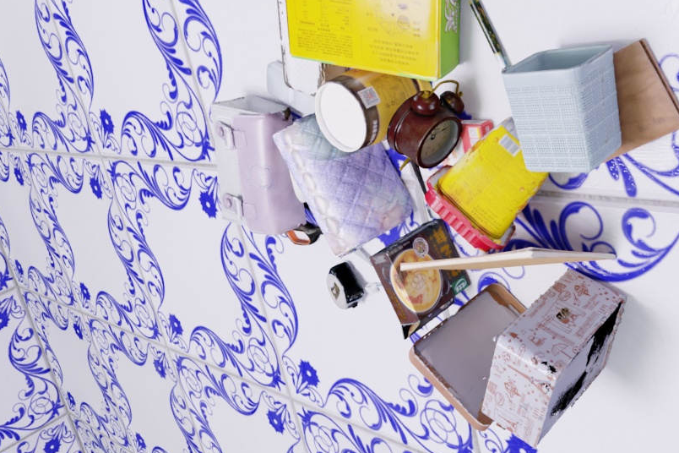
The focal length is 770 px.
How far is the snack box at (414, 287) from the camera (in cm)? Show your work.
Endpoints: (403, 236), (438, 315)
True size ≈ 11.7 cm
Size in pixels = √((438 − 403)² + (315 − 236)²) = 86 px
Distance from the camera = focal length × true size ÷ size in pixels = 770 × 11.7 ÷ 86 = 104.8 cm
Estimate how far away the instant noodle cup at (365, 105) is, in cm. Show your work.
Endpoints: (319, 88), (431, 88)
True size ≈ 14.4 cm
Size in pixels = 431 − 319 = 112 px
Distance from the camera = focal length × true size ÷ size in pixels = 770 × 14.4 ÷ 112 = 99.0 cm
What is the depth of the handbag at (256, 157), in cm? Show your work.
Endpoints: (246, 96), (265, 234)
True size ≈ 22.1 cm
Size in pixels = √((265 − 246)² + (234 − 96)²) = 139 px
Distance from the camera = focal length × true size ÷ size in pixels = 770 × 22.1 ÷ 139 = 122.4 cm
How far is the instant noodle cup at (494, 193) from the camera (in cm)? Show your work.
Endpoints: (429, 206), (518, 139)
True size ≈ 12.7 cm
Size in pixels = √((518 − 429)² + (206 − 139)²) = 111 px
Distance from the camera = focal length × true size ÷ size in pixels = 770 × 12.7 ÷ 111 = 88.1 cm
